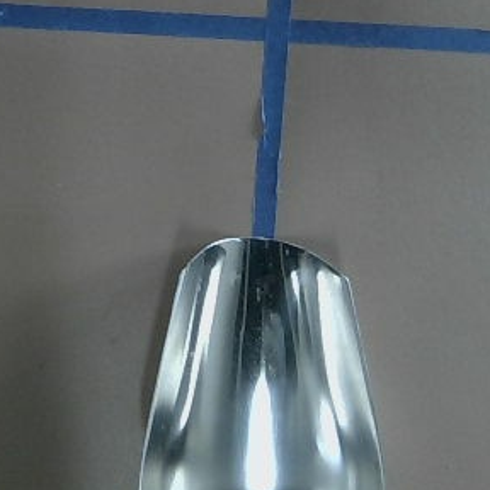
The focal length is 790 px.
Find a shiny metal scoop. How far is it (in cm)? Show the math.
Location: (264, 450)
Endpoints: (147, 428), (376, 428)
Size in pixels = 376 - 147 = 229 px
True size: about 9.3 cm
Depth = focal length * true size / size in pixels = 790 * 9.3 / 229 = 32.1 cm
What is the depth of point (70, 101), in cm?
33.5
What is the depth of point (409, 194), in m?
0.336
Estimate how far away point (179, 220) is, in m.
0.337
